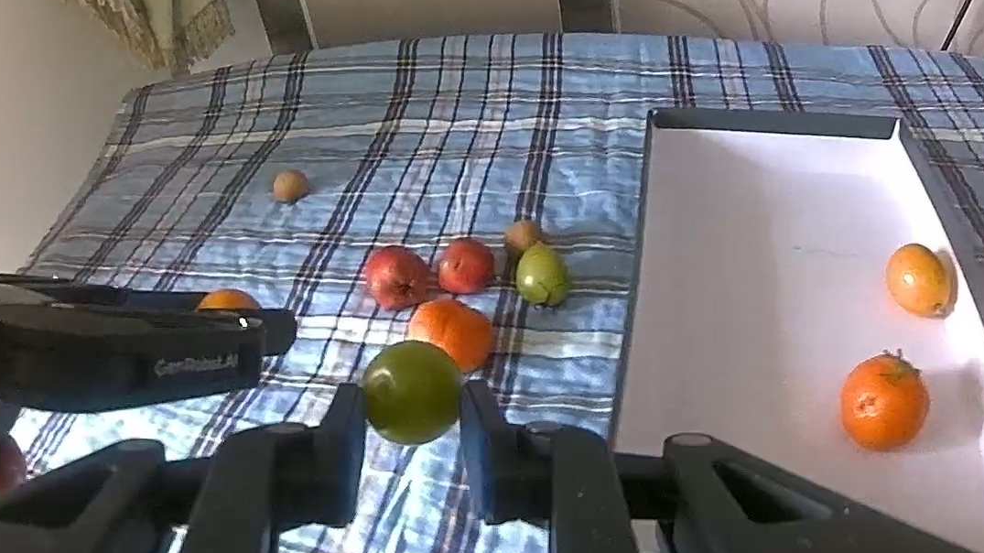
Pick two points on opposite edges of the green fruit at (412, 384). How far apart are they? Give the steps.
Actual size ≈ 2.1 cm
Opposite edges: (406, 342), (421, 442)
Apparent size = √((421 - 406)² + (442 - 342)²) = 101 px
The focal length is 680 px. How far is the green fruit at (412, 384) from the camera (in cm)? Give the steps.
Depth = focal length × actual size / apparent size = 680 × 2.1 / 101 = 14.1 cm
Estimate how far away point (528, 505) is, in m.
0.092
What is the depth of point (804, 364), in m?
0.268
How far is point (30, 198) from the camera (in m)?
0.622
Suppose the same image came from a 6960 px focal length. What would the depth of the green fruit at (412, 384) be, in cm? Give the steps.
Depth = focal length × actual size / apparent size = 6960 × 2.1 / 101 = 144.7 cm
